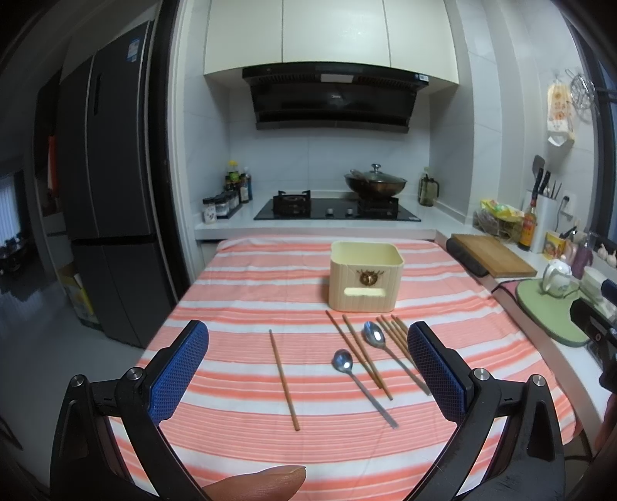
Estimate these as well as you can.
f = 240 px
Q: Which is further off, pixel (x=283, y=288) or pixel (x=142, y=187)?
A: pixel (x=142, y=187)
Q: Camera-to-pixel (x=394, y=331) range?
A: 45.4 cm
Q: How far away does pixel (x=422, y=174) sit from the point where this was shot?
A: 133.5 cm
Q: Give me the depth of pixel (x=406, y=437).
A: 24.2 cm
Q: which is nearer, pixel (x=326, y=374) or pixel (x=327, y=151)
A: pixel (x=326, y=374)
